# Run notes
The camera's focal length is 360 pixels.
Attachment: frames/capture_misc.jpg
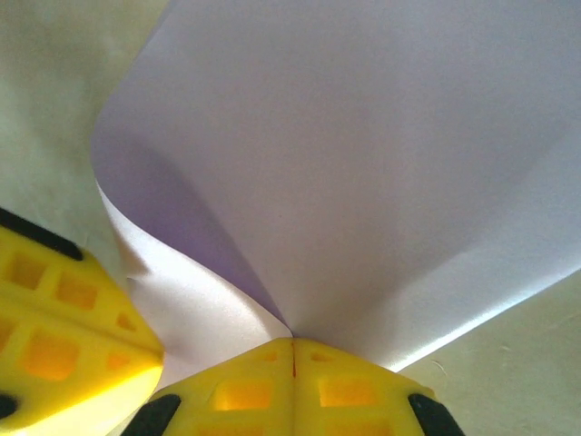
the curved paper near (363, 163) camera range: 0.075 meters
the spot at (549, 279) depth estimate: 0.065 meters
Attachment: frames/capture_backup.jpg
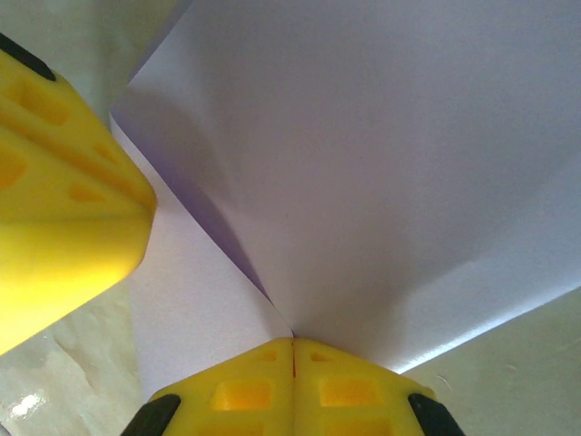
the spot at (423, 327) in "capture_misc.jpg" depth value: 0.077 meters
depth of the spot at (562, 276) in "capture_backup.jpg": 0.065 meters
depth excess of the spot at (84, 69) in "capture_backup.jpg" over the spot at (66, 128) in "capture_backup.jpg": 0.035 meters
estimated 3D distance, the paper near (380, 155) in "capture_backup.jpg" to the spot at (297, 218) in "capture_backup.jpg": 0.024 meters
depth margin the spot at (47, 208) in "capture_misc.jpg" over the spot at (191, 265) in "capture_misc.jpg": 0.023 meters
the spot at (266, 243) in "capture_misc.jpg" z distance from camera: 0.089 meters
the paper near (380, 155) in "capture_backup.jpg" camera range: 0.073 meters
